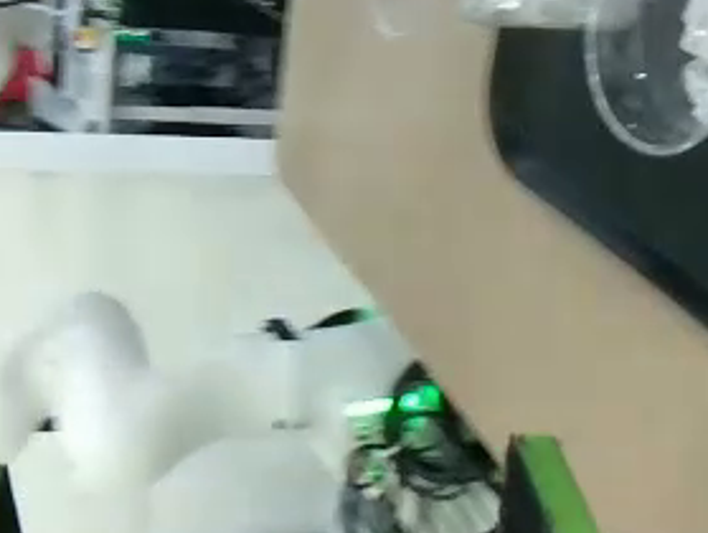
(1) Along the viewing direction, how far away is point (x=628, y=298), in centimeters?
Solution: 58.7 centimeters.
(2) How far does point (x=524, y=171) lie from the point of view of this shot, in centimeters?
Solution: 70.5 centimeters.
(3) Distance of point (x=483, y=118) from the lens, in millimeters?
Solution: 775 millimeters.
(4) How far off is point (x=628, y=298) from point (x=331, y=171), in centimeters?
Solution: 66.4 centimeters.
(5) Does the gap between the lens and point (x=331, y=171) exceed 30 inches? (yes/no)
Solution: Yes.
